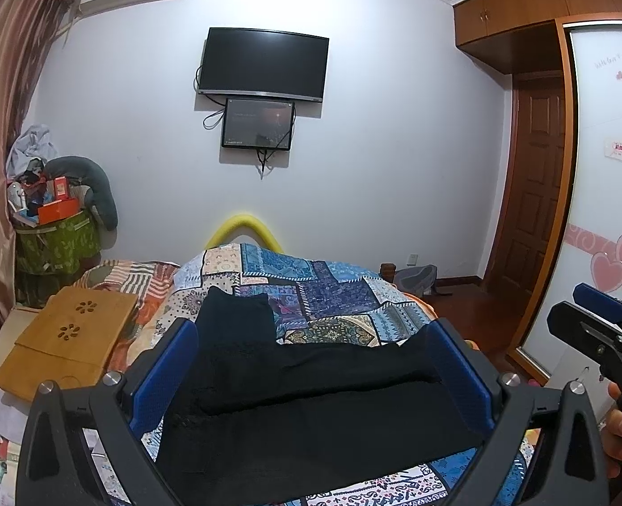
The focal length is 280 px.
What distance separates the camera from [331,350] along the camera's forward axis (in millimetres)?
526

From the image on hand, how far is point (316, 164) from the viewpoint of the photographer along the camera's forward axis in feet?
5.315

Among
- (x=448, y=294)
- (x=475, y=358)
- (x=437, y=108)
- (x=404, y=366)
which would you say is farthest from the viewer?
(x=448, y=294)

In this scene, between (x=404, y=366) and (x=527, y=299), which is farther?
(x=527, y=299)

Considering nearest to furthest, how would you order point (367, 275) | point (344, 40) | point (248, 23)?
point (367, 275) → point (248, 23) → point (344, 40)

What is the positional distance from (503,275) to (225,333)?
7.680 ft

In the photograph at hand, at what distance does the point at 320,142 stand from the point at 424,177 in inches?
32.04

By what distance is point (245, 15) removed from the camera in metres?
1.154

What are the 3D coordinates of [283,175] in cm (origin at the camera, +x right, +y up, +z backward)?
(-16.6, 46.5, -160.0)

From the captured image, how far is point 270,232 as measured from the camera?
1701 millimetres

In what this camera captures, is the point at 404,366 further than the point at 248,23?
No

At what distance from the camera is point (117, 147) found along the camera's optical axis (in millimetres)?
1269

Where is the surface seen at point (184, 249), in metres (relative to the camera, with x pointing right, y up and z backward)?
(-0.798, 0.018, -1.607)

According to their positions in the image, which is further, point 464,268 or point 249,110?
point 464,268

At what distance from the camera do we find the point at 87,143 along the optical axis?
3.899 feet

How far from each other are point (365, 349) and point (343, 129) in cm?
140.3

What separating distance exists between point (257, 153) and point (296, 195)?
0.353 metres

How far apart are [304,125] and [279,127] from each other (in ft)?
0.553

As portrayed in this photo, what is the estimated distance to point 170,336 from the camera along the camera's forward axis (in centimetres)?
9.5

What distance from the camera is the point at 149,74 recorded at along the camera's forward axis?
1.161 metres

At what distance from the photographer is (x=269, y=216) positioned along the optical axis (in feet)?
5.486

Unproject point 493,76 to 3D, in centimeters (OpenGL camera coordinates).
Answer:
(161.6, 152.8, -162.4)

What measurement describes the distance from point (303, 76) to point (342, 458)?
166.3 cm
